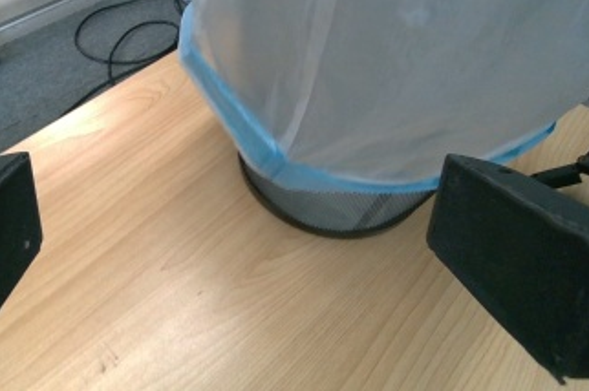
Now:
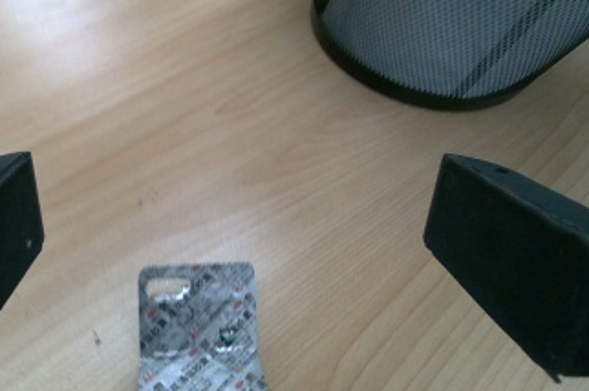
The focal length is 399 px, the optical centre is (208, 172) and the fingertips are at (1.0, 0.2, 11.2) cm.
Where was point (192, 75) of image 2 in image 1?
[140, 234]
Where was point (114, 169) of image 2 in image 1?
[80, 337]
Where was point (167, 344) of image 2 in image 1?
out of view
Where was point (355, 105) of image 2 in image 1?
[278, 243]
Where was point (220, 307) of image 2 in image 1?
out of view
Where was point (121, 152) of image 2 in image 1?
[85, 320]
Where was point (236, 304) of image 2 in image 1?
out of view
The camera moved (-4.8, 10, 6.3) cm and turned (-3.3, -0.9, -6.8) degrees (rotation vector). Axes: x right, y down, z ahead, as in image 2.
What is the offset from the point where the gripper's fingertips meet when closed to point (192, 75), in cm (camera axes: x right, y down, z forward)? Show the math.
Match in image 1: (140, 234)
Lens distortion: small
Without the rotation = (140, 234) rotated by (3.3, 0.9, 6.8) degrees = (141, 203)
Shift in y = 203 - 75 = 128 px
Pixels from centre = 203 - 172 = 31 px
Depth = (focal length * move down - pixels from centre * move ahead) / shift = (399 * 10 - 31 * 6.3) / 128 = (3990 - 195.3) / 128 = 3794.7 / 128 = 29.6 cm
Right of the camera = (x - centre x) * depth / focal length = (192 - 208) * 29.6 / 399 = -1.2 cm
Down from the camera = (y - centre y) * depth / focal length = (75 - 172) * 29.6 / 399 = -7.2 cm
From the fingertips = (right, down, depth) - fingertips = (-1.2, -7.2, 29.6) - (1.0, 0.2, 11.2) = (-2.2, -7.4, 18.4) cm
Would the fingertips close on that exact spot? no
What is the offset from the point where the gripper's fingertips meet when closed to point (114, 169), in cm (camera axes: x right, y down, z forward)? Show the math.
Match in image 1: (80, 337)
Lens distortion: small
Without the rotation = (80, 337) rotated by (3.3, 0.9, 6.8) degrees = (73, 295)
Shift in y = 295 - 169 = 126 px
Pixels from centre = 295 - 172 = 123 px
Depth = (focal length * move down - pixels from centre * move ahead) / shift = (399 * 10 - 123 * 6.3) / 126 = (3990 - 774.9) / 126 = 3215.1 / 126 = 25.5 cm
Right of the camera = (x - centre x) * depth / focal length = (114 - 208) * 25.5 / 399 = -6.0 cm
Down from the camera = (y - centre y) * depth / focal length = (169 - 172) * 25.5 / 399 = -0.2 cm
From the fingertips = (right, down, depth) - fingertips = (-6.0, -0.2, 25.5) - (1.0, 0.2, 11.2) = (-7.0, -0.4, 14.3) cm
Would the fingertips close on that exact spot? no
